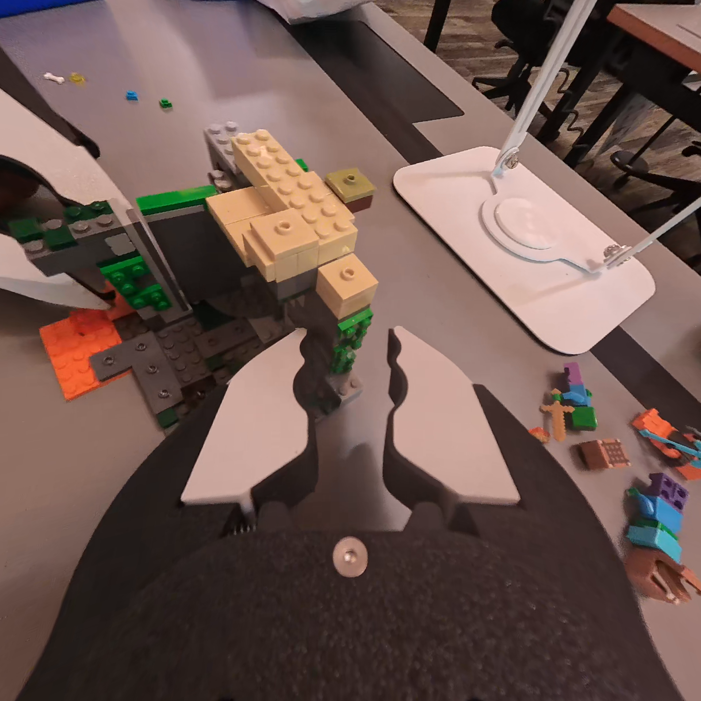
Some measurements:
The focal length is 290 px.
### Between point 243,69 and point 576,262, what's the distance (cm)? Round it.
Approximately 40 centimetres

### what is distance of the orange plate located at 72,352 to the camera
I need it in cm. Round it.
Approximately 16 centimetres

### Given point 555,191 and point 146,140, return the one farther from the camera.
Point 555,191

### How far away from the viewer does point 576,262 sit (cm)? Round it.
Approximately 26 centimetres

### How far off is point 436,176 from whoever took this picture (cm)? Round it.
Approximately 29 centimetres

